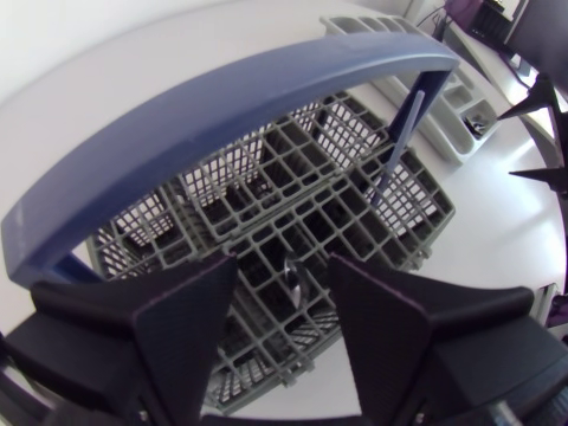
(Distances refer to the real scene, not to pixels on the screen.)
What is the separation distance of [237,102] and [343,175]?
0.123m

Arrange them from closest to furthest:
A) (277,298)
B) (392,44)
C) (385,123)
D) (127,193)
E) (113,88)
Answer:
(127,193) → (392,44) → (277,298) → (385,123) → (113,88)

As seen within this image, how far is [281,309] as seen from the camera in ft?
0.422

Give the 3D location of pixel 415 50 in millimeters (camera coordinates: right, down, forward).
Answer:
(49, -59, 76)

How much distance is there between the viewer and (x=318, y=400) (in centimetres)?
20.7

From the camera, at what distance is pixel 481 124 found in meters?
0.422

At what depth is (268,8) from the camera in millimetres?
488

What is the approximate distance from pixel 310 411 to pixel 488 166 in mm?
479

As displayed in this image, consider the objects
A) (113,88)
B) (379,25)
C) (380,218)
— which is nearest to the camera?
(380,218)

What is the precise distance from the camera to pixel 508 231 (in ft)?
1.091

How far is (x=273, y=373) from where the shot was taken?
113 millimetres

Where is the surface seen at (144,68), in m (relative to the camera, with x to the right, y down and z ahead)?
(-0.226, -0.230, 0.345)

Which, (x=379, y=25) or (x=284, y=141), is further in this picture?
(x=379, y=25)

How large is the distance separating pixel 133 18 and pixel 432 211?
0.610 m

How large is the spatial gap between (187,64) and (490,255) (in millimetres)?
550

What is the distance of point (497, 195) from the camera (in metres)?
0.360

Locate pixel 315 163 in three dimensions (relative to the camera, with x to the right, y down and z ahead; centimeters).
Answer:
(2.0, -3.2, 17.2)

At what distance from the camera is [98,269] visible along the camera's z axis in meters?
0.115

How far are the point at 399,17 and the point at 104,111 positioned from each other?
2.195 feet

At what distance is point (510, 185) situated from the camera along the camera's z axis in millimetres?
382

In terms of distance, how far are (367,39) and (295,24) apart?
0.526 m

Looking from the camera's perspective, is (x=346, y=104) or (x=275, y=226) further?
(x=346, y=104)
